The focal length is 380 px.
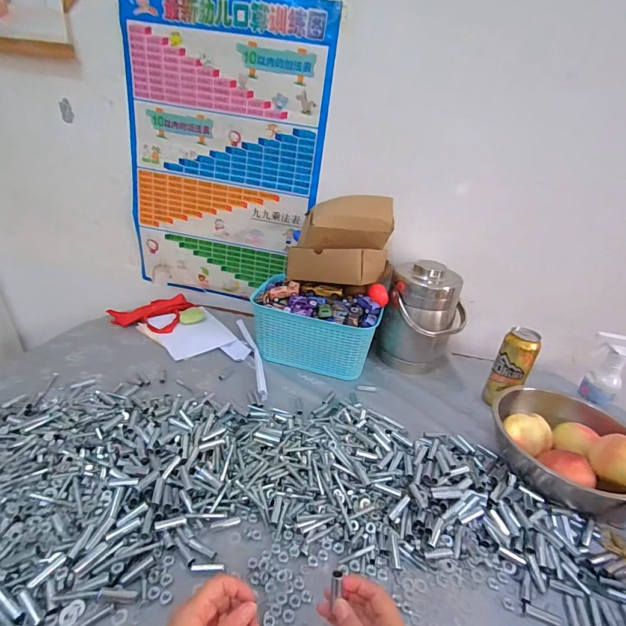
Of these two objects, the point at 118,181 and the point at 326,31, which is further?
the point at 118,181

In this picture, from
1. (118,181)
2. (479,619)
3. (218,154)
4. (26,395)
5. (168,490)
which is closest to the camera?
(479,619)

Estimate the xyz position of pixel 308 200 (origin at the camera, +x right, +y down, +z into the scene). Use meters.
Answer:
(-0.012, -0.262, 0.894)

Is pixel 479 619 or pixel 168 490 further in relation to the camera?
pixel 168 490

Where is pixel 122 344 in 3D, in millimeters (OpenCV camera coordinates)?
(-432, 73, 846)

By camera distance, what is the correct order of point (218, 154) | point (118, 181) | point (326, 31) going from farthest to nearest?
point (118, 181), point (218, 154), point (326, 31)

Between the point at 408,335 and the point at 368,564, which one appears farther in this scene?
the point at 408,335

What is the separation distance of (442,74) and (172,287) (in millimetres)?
863

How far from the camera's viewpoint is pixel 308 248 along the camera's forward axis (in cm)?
78.1

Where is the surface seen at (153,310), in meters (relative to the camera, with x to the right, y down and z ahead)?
(-0.410, -0.005, 0.965)

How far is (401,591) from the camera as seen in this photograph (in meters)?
0.445

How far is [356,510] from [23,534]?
1.356ft

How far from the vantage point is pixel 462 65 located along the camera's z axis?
889 mm

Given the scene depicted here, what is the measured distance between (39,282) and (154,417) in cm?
95.5

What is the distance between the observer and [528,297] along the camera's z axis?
0.982 metres

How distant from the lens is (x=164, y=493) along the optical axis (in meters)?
0.494

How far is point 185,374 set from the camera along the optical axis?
779 mm

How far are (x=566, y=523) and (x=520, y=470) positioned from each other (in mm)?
84

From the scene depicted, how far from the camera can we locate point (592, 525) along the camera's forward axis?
541 millimetres

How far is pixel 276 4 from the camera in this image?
74.2cm

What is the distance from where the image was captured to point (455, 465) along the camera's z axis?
1.860ft

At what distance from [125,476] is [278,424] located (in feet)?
0.793

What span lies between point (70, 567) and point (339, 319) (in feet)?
1.821
